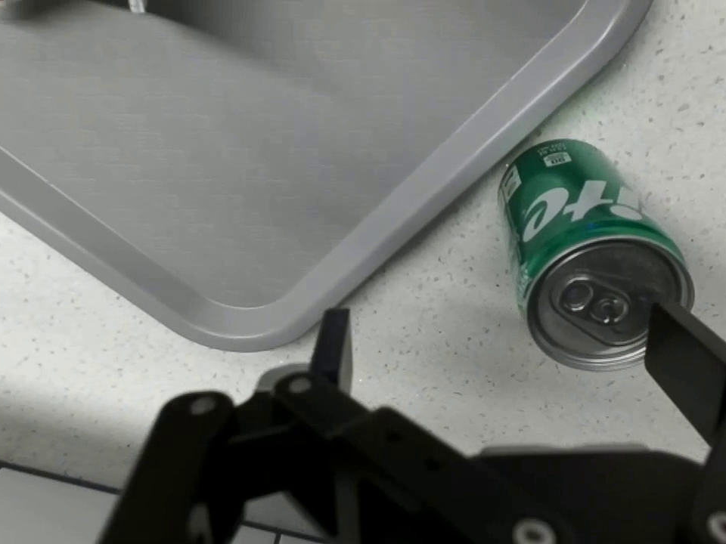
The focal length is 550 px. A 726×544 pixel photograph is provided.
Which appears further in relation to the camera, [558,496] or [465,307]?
[465,307]

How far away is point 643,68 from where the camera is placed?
237 mm

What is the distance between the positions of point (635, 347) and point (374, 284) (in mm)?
149

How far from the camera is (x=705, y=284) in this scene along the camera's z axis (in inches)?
11.24

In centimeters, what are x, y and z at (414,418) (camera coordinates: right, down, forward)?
(3.3, 9.4, 35.3)

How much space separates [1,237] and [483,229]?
26.3cm

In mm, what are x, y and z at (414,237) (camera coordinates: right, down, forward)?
(27, -18, 290)

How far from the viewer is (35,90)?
269 mm

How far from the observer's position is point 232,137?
0.270 meters

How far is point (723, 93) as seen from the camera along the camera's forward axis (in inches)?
9.39

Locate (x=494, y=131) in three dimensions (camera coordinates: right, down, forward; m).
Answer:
(0.059, -0.063, 0.243)

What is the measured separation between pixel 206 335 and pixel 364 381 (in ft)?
0.321

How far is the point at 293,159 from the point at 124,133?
0.082 meters

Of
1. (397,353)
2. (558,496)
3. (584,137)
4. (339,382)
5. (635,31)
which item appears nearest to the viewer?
(558,496)

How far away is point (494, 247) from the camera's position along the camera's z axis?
289mm

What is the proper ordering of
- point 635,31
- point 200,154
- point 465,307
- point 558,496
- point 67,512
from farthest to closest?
point 67,512 > point 465,307 > point 200,154 > point 635,31 > point 558,496

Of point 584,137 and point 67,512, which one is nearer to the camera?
point 584,137

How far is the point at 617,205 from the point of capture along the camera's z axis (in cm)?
17.8

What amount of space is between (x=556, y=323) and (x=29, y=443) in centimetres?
38.0

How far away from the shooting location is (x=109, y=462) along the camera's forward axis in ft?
1.316

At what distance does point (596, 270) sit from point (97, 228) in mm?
251

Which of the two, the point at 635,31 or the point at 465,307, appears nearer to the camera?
the point at 635,31

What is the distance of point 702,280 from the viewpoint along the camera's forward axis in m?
0.285
